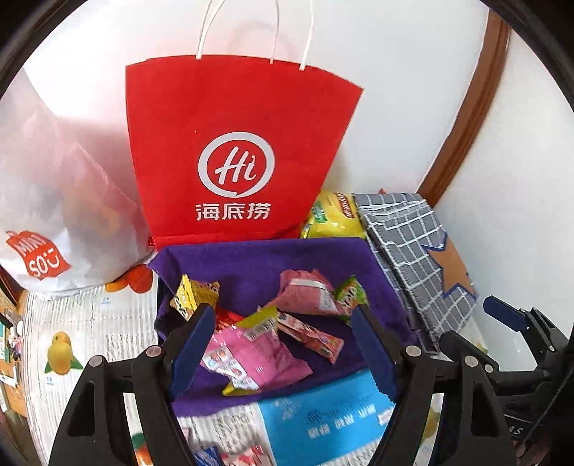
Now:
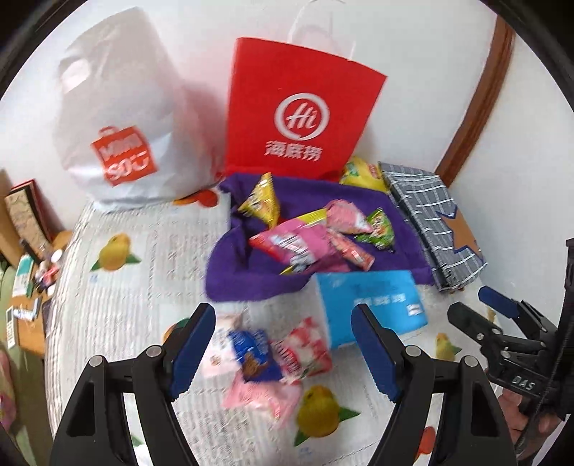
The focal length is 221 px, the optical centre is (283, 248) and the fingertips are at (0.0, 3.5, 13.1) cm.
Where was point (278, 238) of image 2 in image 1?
[212, 361]
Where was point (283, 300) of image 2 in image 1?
[232, 412]
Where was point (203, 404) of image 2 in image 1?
out of view
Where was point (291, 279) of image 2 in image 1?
[234, 403]
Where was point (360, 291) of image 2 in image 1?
[318, 418]
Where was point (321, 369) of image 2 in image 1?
out of view
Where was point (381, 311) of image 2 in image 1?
[342, 433]
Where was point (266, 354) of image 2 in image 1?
out of view
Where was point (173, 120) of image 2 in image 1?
[63, 213]
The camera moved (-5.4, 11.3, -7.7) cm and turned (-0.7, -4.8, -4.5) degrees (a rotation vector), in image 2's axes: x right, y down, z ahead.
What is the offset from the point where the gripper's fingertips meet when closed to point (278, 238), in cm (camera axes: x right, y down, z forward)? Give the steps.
Match in image 1: (212, 361)
Lens distortion: too large to triangulate
Depth by eye ≈ 26.7 cm
Right of the camera = (x - centre x) × depth / focal length = (278 - 283) × 26.7 / 221 = -0.6 cm
Down from the camera = (y - centre y) × depth / focal length = (238 - 248) × 26.7 / 221 = -1.2 cm
From the fingertips = (right, down, depth) - fingertips = (-0.6, -1.2, 26.7) - (0.0, 3.5, 13.1) = (-0.6, -4.7, 13.6) cm
If I closed now, would that point be between the fingertips? no
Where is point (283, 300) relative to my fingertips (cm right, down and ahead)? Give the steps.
Match in image 1: (232, 412)
Lens distortion: too large to triangulate
Depth by eye ≈ 27.8 cm
Right of the camera = (x - centre x) × depth / focal length = (283 - 283) × 27.8 / 221 = 0.0 cm
Down from the camera = (y - centre y) × depth / focal length = (300 - 248) × 27.8 / 221 = 6.5 cm
From the fingertips = (right, down, depth) - fingertips = (0.0, 6.5, 27.8) - (0.0, 3.5, 13.1) = (0.0, 3.0, 14.7) cm
If I closed now, would that point be between the fingertips? no
